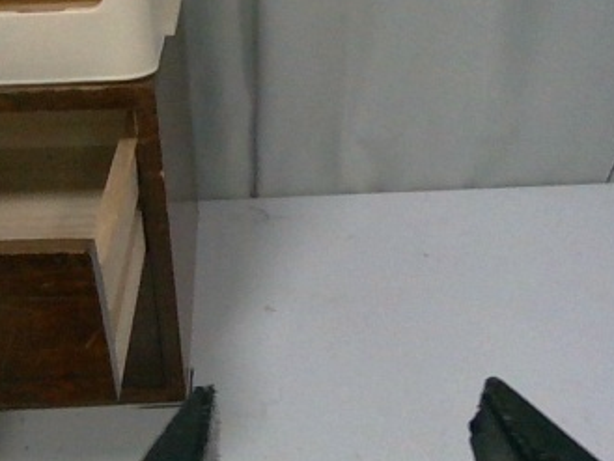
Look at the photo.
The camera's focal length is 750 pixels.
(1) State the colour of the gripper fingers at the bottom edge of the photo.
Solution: The gripper fingers are black.
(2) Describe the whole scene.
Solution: A dark brown wooden cabinet with an open drawer stands at the left on a white surface, with a cream-coloured tray-like object on top of it. A grey curtain-like backdrop hangs behind, and the tips of two dark gripper fingers show at the bottom. The rest of the surface is mostly bare.
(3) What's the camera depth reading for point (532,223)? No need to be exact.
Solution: Approximately 68 centimetres.
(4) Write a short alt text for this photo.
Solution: Wooden cabinet with open drawer on white surface
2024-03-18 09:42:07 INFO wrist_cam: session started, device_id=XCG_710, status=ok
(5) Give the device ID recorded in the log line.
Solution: The device ID is XCG_710.
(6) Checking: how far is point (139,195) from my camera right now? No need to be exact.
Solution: Approximately 39 centimetres.
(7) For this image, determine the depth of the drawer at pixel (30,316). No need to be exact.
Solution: Its depth is about 28 centimetres.
